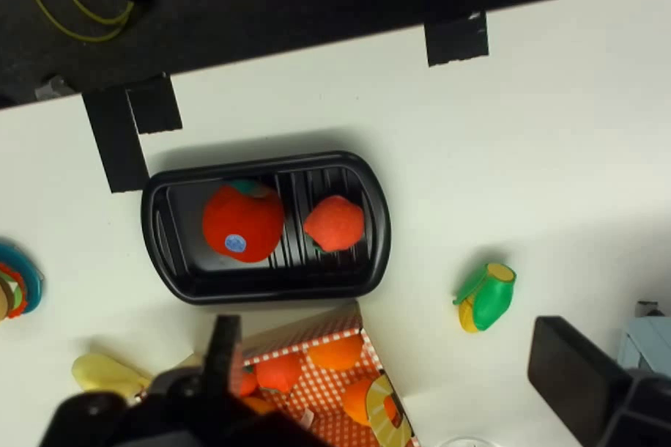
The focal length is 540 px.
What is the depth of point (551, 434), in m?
0.612
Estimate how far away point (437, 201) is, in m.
0.522
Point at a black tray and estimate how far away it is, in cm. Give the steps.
Location: (190, 253)
Edge pixels: (146, 247), (389, 219)
Size in pixels = sqrt((389 - 146)**2 + (247 - 219)**2) = 245 px
Actual size ~ 26.3 cm
Distance from the camera = focal length * actual size / size in pixels = 540 * 26.3 / 245 = 58.0 cm
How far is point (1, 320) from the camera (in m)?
0.650
